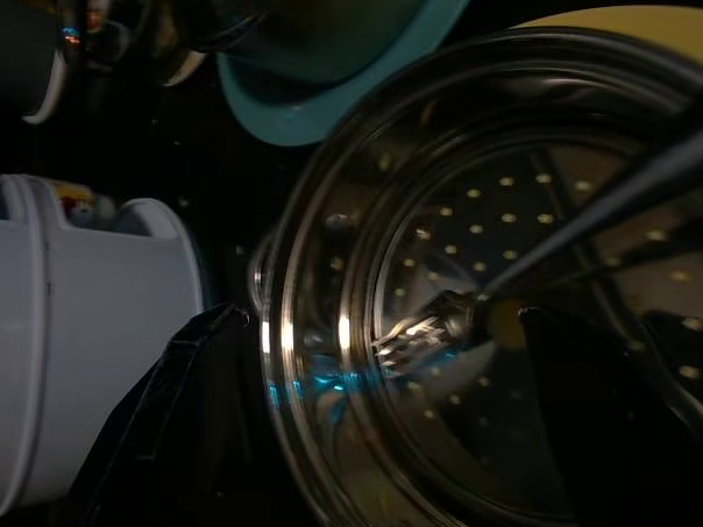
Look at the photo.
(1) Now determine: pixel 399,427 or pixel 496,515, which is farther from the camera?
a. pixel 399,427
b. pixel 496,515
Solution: a
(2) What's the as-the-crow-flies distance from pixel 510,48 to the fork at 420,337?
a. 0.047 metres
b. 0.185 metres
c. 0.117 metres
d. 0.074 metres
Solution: c
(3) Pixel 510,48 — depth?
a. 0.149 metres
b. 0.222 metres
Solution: a
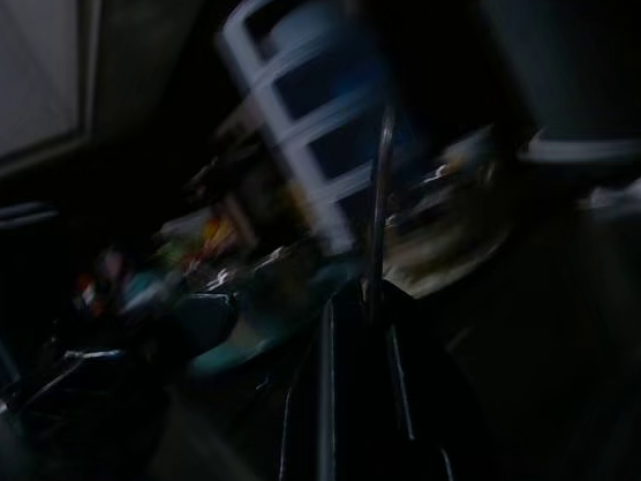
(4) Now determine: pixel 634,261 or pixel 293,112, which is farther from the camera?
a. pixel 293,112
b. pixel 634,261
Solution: a
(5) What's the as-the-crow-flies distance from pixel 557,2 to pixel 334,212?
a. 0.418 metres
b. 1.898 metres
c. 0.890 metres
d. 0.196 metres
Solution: a
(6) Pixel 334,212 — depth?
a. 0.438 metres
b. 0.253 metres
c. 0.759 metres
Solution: c
